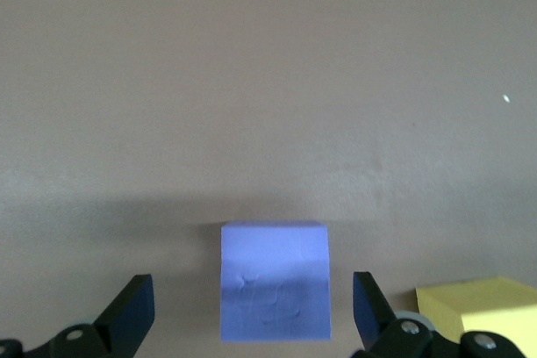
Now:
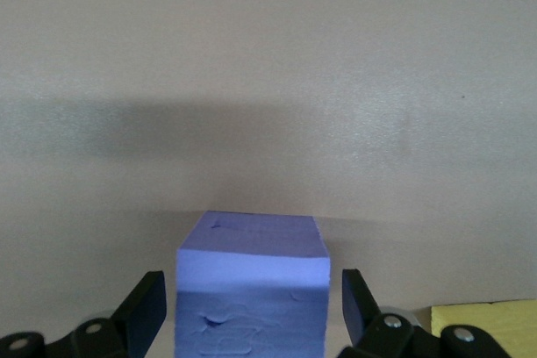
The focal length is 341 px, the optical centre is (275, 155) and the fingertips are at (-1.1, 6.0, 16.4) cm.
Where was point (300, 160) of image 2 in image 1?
[299, 177]
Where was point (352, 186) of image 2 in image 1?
[341, 194]
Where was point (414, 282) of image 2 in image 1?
[399, 267]
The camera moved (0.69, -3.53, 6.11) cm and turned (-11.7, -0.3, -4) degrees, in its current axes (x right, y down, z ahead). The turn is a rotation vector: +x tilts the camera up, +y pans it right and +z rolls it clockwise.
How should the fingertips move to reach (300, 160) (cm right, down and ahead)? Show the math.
In image 1: (299, 177)
Lens distortion: small
With the camera's turn undone = (299, 177) rotated by (11.7, 0.3, 4) degrees = (302, 109)
Disparity in y = 109 - 160 = -51 px
Pixels from centre = 109 - 155 = -46 px
Depth = (focal length * move down - pixels from centre * move ahead) / disparity = (341 * (-3.53) - (-46) * 6.11) / (-51) = (-1203.73 - (-281.06)) / (-51) = -922.67 / (-51) = 18.1 cm
Right of the camera = (x - centre x) * depth / focal length = (300 - 275) * 18.1 / 341 = 1.3 cm
Down from the camera = (y - centre y) * depth / focal length = (160 - 155) * 18.1 / 341 = 0.3 cm
From the fingertips = (right, down, depth) - fingertips = (1.3, 0.3, 18.1) - (-1.1, 6.0, 16.4) = (2.4, -5.7, 1.7) cm
If I closed now, would that point be between the fingertips? no
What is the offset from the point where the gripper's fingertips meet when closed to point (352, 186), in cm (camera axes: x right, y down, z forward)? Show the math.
In image 1: (341, 194)
Lens distortion: small
With the camera's turn undone = (341, 194) rotated by (11.7, 0.3, 4) degrees = (342, 129)
Disparity in y = 129 - 186 = -57 px
Pixels from centre = 129 - 155 = -26 px
Depth = (focal length * move down - pixels from centre * move ahead) / disparity = (341 * (-3.53) - (-26) * 6.11) / (-57) = (-1203.73 - (-158.86)) / (-57) = -1044.87 / (-57) = 18.3 cm
Right of the camera = (x - centre x) * depth / focal length = (352 - 275) * 18.3 / 341 = 4.1 cm
Down from the camera = (y - centre y) * depth / focal length = (186 - 155) * 18.3 / 341 = 1.7 cm
From the fingertips = (right, down, depth) - fingertips = (4.1, 1.7, 18.3) - (-1.1, 6.0, 16.4) = (5.2, -4.3, 1.9) cm
If I closed now, would that point be between the fingertips? no
